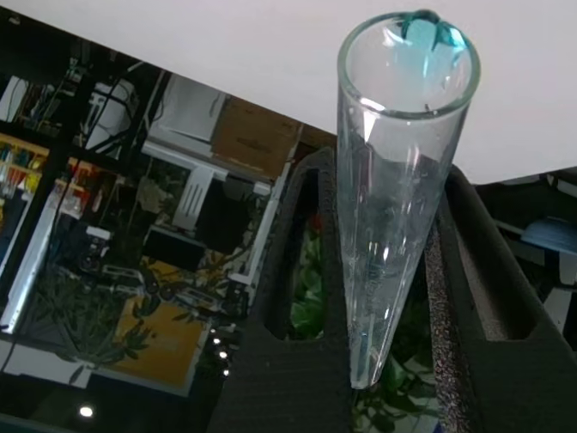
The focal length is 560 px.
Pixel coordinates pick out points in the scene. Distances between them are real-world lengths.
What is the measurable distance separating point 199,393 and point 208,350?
0.302 m

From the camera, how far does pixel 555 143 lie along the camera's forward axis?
13.17 inches

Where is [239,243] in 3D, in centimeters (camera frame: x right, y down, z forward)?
(-25.0, 14.0, 298.7)

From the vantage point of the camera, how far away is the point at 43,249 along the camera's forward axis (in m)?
2.462

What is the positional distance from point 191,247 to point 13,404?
167.0 centimetres

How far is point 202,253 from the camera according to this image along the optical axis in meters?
2.840

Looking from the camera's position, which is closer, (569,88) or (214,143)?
(569,88)

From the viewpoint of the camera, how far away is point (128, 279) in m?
2.747

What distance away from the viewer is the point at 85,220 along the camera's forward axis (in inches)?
82.91

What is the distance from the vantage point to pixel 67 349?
350.2cm

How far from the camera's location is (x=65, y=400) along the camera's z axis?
11.732 ft

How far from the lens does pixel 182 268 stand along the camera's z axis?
285.0cm

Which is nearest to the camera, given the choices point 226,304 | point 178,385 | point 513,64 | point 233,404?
point 233,404

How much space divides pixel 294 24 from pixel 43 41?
5.095 feet

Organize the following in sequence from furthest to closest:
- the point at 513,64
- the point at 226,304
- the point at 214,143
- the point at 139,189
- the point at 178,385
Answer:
the point at 178,385 → the point at 226,304 → the point at 139,189 → the point at 214,143 → the point at 513,64

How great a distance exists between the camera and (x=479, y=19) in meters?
0.233

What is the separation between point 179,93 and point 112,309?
1.545 metres

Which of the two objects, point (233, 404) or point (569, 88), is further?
point (569, 88)

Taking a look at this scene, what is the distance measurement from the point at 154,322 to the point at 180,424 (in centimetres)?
74.0

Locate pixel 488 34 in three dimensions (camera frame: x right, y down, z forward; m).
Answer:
(0.091, -0.083, 0.243)

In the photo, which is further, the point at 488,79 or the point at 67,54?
the point at 67,54

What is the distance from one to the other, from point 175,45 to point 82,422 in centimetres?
371.4

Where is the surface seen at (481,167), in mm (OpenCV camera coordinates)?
(158, -40, 440)
